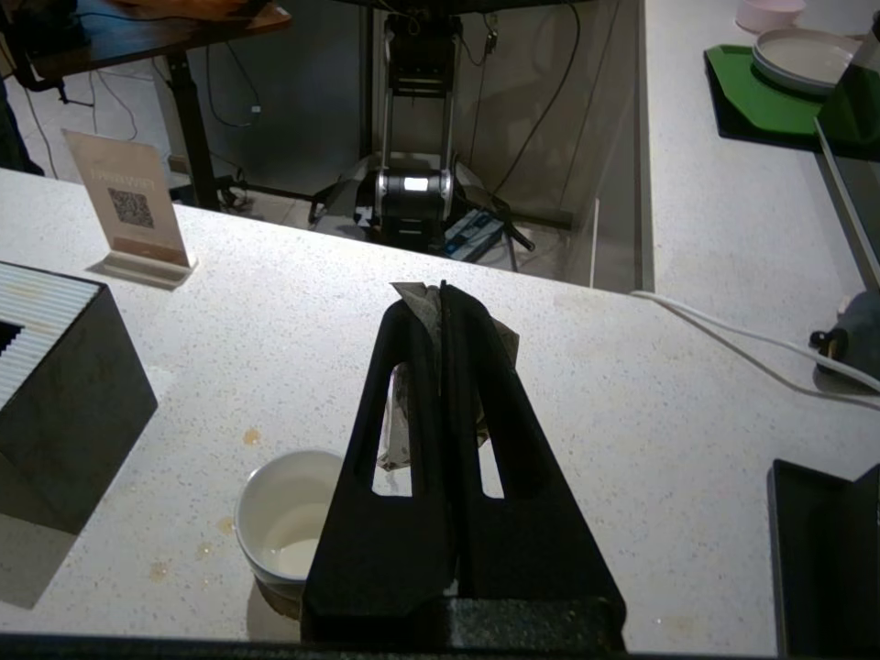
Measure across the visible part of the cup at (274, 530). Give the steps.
Actual size ~ 8.8 cm
Edge pixels: (258, 587), (299, 451)
Apparent size = sqrt((299 - 258)**2 + (587 - 451)**2) = 142 px
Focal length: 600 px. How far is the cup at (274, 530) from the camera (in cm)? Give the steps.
Depth = focal length * actual size / apparent size = 600 * 8.8 / 142 = 37.2 cm
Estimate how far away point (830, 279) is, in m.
0.653
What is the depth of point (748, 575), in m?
0.435
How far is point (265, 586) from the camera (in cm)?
41.2
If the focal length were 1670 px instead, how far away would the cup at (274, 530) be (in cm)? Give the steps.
Depth = focal length * actual size / apparent size = 1670 * 8.8 / 142 = 103.5 cm
